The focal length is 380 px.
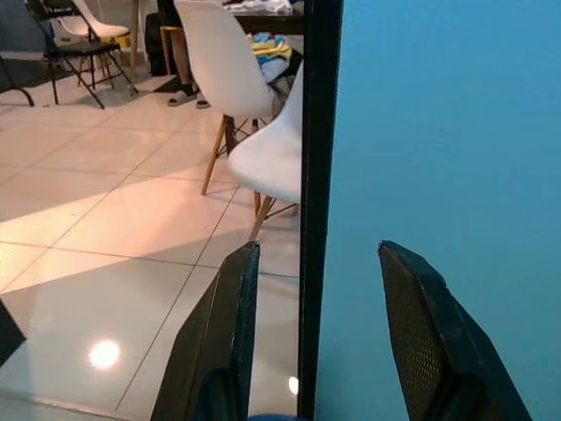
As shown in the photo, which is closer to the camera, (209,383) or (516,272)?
(209,383)

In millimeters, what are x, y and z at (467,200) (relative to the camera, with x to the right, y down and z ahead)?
(172, -9, 345)

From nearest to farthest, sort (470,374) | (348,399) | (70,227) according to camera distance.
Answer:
(470,374), (348,399), (70,227)

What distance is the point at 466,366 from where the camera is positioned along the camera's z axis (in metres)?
0.067

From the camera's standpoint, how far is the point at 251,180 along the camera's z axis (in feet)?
3.112

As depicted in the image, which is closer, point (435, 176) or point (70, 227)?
point (435, 176)

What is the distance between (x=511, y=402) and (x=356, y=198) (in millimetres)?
311

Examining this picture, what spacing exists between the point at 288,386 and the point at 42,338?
0.670m

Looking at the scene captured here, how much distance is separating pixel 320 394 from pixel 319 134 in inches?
17.47

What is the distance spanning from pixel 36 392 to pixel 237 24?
3.493 ft

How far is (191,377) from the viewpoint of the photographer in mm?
67

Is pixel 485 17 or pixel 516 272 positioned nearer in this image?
pixel 485 17

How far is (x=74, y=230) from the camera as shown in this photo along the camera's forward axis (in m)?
1.388

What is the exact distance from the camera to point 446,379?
6.9cm

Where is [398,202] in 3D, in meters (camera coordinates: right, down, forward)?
(0.113, -0.008, 0.362)

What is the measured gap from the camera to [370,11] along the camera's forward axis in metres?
0.270

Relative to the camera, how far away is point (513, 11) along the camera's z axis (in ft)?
0.831

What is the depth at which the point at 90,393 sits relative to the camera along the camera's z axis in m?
0.893

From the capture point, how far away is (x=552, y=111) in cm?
28.7

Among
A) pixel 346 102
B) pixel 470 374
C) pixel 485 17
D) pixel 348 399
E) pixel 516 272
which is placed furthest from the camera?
pixel 348 399

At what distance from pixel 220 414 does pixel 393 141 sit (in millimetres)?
295

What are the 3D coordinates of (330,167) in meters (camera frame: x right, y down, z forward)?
(0.047, -0.040, 0.357)
